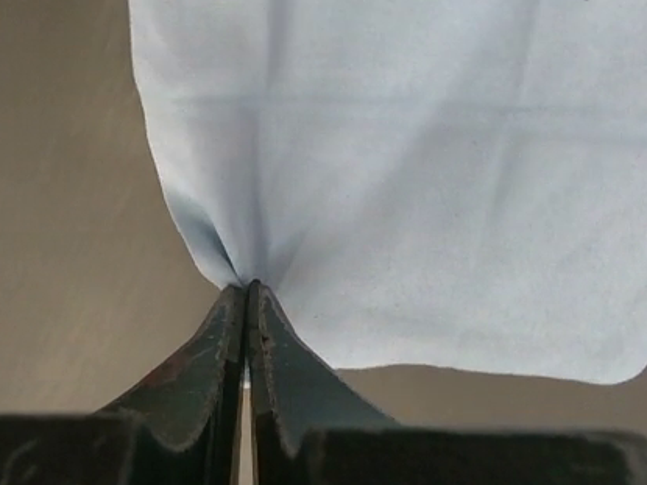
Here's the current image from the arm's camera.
Input: Taking 10 centimetres as the threshold, is the spot at pixel (166, 287) beyond it from the camera?
Output: Yes
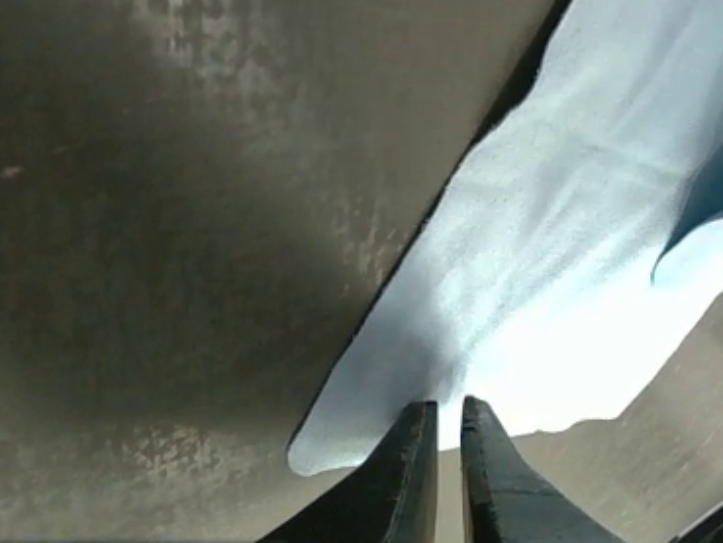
Input: Taking 6.6 centimetres as the threshold, is the spot at pixel (502, 338) beyond it from the camera?
Output: Yes
